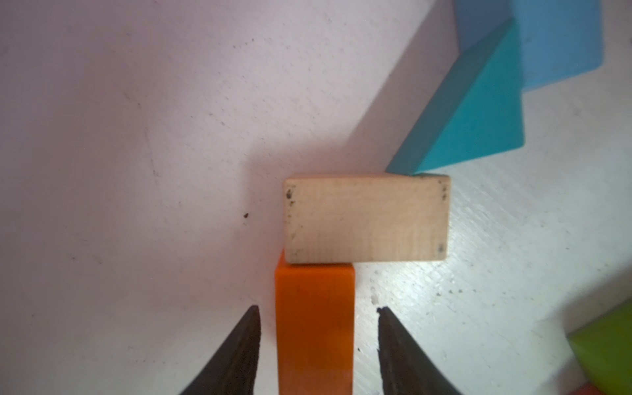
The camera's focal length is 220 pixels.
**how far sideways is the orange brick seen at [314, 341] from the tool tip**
0.001 metres left.

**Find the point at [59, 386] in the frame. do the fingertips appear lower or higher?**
Higher.

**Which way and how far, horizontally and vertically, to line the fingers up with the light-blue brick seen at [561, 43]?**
0.077 metres right; 0.096 metres up.

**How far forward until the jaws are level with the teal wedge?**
0.014 metres.

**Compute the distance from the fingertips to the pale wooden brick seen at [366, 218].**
0.049 metres.

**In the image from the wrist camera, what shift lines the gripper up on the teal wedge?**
0.054 metres right; 0.075 metres up.

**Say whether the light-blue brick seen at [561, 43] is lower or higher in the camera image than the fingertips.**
Higher.

